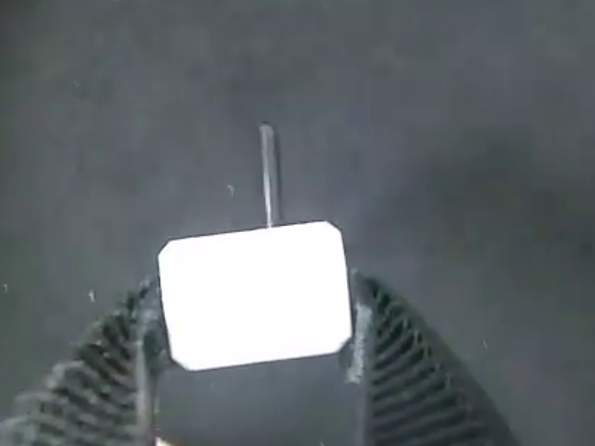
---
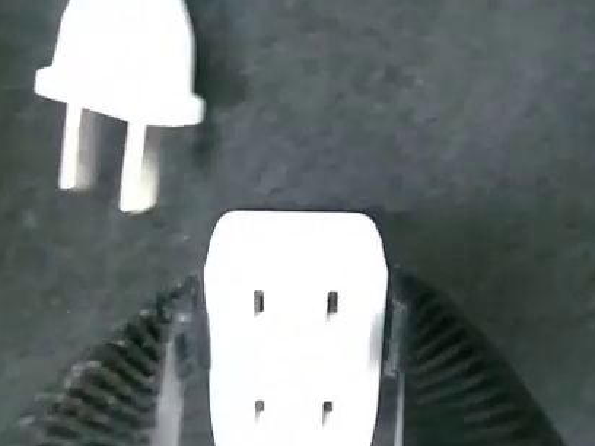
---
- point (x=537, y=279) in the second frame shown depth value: 122 millimeters.
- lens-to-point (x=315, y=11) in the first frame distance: 225 millimeters.
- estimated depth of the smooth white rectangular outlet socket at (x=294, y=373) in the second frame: 121 millimeters.
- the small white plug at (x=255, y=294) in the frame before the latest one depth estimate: 121 millimeters.
